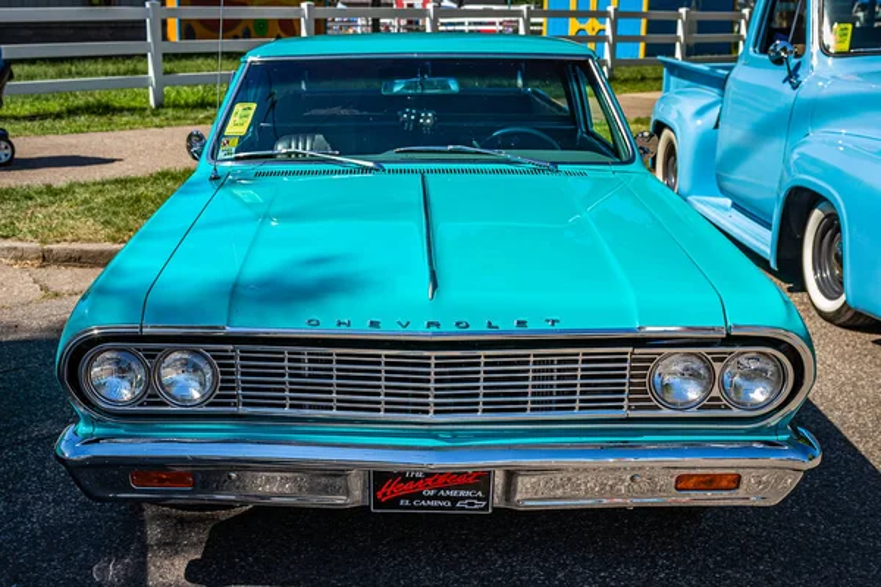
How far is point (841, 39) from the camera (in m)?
5.680
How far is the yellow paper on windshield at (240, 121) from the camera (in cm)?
428.5
